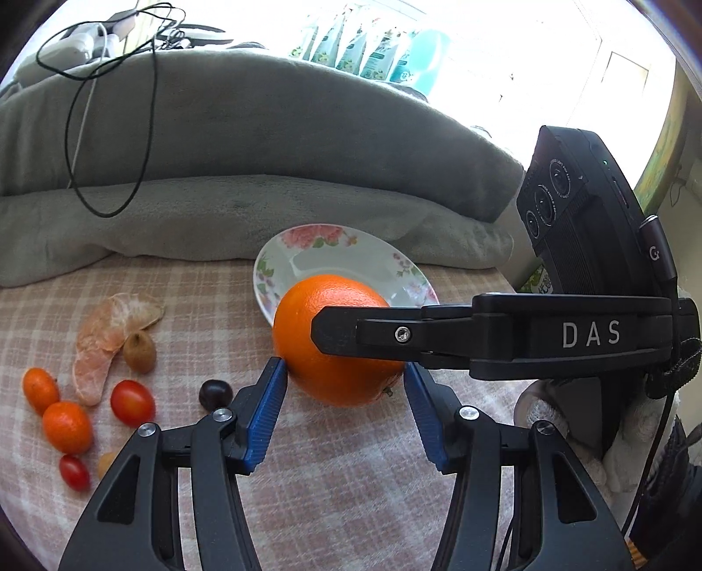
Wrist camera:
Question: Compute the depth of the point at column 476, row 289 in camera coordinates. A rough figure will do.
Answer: 15 in

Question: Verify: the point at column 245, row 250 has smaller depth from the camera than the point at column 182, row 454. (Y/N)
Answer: N

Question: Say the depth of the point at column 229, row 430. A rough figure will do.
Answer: 3 in

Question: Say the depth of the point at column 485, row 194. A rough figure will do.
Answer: 15 in

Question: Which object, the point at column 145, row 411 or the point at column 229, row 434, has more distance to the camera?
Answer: the point at column 145, row 411

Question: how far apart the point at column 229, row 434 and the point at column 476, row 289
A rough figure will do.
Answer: 15 in

